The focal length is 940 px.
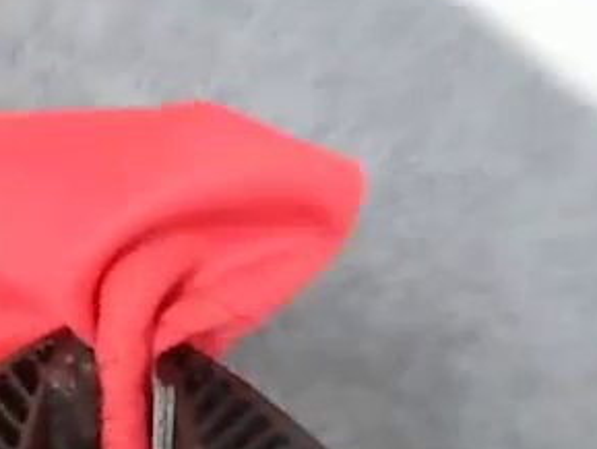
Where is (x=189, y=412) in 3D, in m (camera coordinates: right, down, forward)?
(-0.014, 0.023, 0.116)

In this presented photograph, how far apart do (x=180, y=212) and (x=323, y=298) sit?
10.60 inches

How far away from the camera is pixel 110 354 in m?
0.131

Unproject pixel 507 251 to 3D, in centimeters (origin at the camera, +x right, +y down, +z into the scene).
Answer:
(9.3, 1.2, 44.4)

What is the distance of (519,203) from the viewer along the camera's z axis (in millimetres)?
454

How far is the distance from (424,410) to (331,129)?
0.128m

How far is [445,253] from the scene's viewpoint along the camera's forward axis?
43.1 cm

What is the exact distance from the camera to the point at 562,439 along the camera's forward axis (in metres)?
0.425

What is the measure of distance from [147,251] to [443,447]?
29.1cm

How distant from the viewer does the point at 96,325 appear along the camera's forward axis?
5.40 inches

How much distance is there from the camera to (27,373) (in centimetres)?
12.3

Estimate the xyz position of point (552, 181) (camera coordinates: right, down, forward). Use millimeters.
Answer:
(118, -21, 465)

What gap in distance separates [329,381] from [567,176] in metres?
0.162

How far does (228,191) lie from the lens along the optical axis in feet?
0.460

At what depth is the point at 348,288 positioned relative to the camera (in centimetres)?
41.0

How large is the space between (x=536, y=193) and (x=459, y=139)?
43 millimetres

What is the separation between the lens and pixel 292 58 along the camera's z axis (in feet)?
1.422

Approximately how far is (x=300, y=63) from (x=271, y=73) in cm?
1.6
